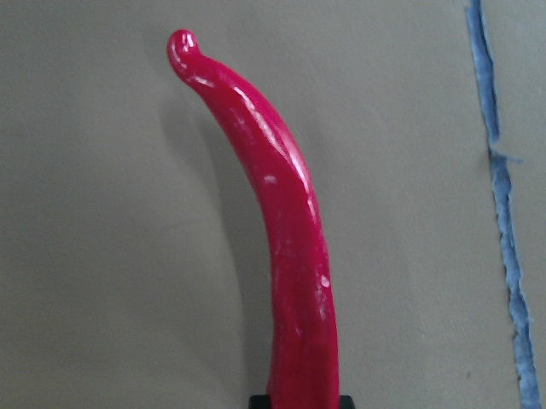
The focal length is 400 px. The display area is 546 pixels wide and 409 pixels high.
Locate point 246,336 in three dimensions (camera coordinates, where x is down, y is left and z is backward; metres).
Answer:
(0.057, 0.012, -0.174)

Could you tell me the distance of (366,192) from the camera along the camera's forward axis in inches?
6.83

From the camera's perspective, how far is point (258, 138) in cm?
15.0

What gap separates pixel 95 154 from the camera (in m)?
0.166

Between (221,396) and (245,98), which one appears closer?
(245,98)

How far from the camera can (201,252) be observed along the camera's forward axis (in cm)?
17.1

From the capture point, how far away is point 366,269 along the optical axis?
0.175 metres

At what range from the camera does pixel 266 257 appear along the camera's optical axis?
17.3 centimetres

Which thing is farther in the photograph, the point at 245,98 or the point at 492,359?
the point at 492,359

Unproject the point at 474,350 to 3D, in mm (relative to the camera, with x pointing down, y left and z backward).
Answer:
(66, -92, -181)

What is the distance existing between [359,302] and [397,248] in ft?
0.095

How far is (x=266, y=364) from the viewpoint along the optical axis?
0.175 metres

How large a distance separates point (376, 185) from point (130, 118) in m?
0.109

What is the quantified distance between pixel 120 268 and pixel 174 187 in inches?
1.63

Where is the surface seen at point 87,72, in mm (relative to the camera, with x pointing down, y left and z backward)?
(-56, 77, -164)

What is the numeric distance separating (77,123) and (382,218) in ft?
0.446

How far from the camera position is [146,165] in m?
0.168

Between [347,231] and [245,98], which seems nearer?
[245,98]

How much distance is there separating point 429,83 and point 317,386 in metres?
0.135

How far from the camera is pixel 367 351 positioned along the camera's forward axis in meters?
0.177

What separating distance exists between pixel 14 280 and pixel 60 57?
9.5 cm
